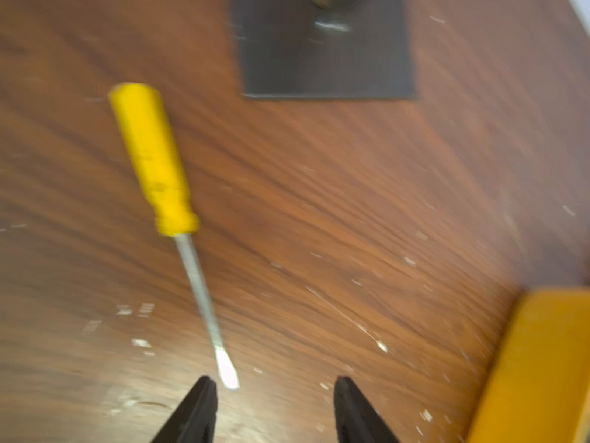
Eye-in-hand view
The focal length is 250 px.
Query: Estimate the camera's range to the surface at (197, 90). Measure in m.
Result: 0.144 metres
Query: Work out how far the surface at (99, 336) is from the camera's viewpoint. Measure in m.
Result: 0.115 metres
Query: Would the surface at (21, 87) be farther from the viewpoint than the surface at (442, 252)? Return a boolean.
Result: false
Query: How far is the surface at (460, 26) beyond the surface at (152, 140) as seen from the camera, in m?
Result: 0.132 metres
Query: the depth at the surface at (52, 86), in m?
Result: 0.114 metres
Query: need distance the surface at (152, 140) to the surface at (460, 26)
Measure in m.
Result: 0.283 metres
